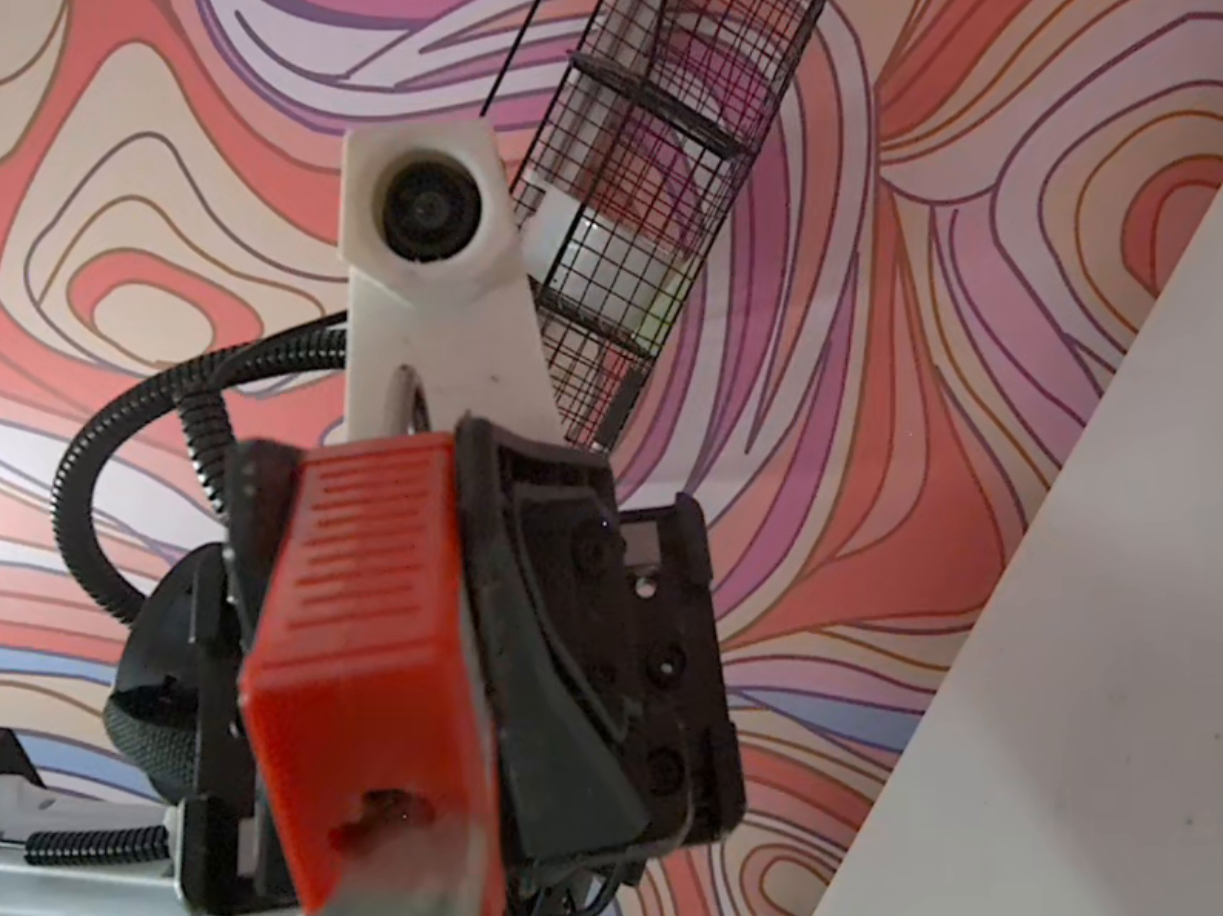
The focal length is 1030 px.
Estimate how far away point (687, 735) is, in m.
0.199
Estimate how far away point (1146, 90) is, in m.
0.688
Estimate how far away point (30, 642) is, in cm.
73.8
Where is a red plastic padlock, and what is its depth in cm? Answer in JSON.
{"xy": [365, 659], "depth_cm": 9.8}
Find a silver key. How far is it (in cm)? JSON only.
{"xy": [392, 913], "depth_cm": 10.1}
